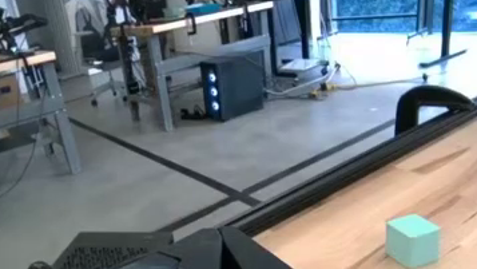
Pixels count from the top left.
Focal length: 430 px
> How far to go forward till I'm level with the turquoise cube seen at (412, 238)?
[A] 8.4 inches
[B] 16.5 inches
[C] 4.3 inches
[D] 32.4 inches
A
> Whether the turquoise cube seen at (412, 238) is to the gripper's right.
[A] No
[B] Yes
B
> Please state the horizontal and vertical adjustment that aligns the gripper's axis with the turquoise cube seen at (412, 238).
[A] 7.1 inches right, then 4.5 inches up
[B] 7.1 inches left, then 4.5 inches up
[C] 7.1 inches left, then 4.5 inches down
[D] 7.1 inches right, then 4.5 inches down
D
